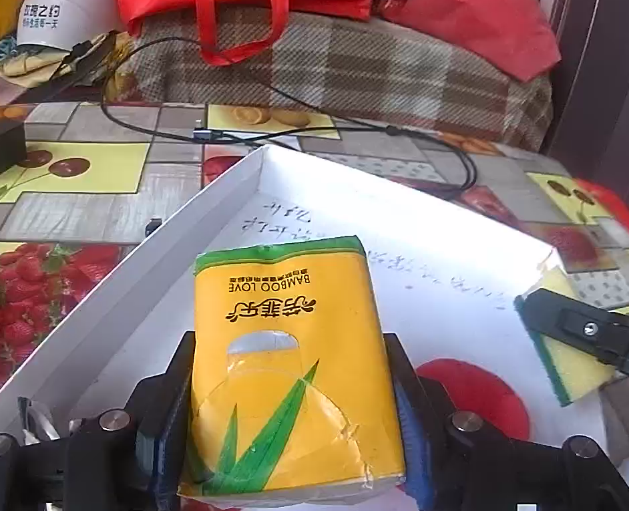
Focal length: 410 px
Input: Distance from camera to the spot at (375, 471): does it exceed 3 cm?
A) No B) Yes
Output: B) Yes
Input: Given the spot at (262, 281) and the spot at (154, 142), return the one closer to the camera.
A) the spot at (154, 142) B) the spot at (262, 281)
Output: B) the spot at (262, 281)
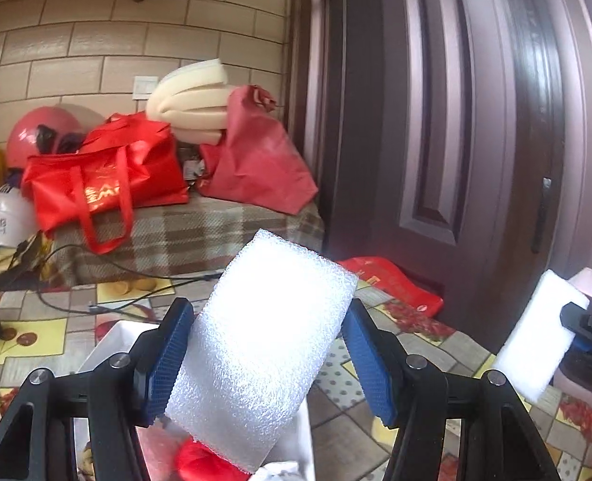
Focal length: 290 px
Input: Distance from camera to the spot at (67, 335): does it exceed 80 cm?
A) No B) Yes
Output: A) No
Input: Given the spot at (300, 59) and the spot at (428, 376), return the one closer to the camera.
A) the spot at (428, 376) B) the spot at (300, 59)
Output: A) the spot at (428, 376)
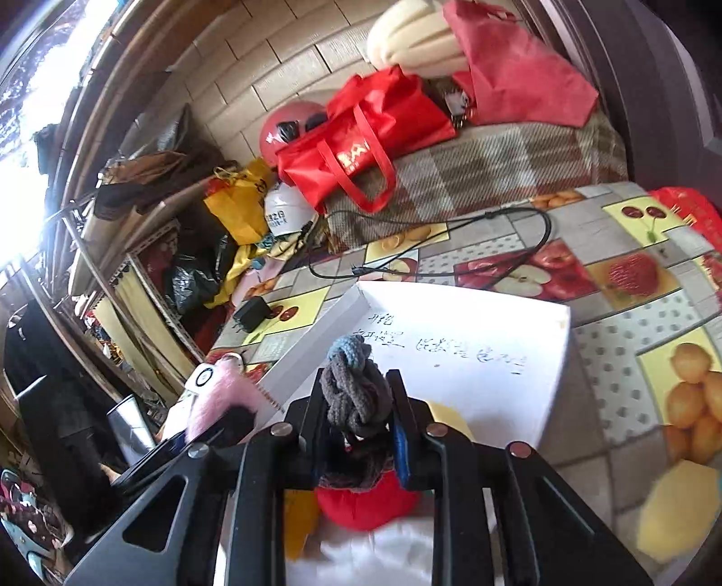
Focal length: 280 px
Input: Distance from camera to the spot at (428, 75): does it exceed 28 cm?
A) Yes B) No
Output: A) Yes
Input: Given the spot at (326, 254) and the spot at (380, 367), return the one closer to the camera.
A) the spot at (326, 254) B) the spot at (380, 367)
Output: B) the spot at (380, 367)
